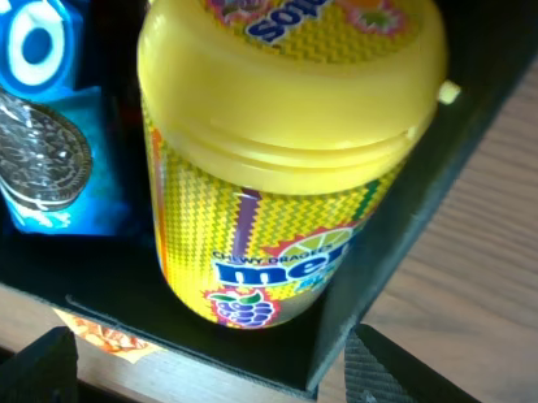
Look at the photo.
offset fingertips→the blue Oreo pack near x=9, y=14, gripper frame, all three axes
41 mm left, then 71 mm up, then 24 mm forward.
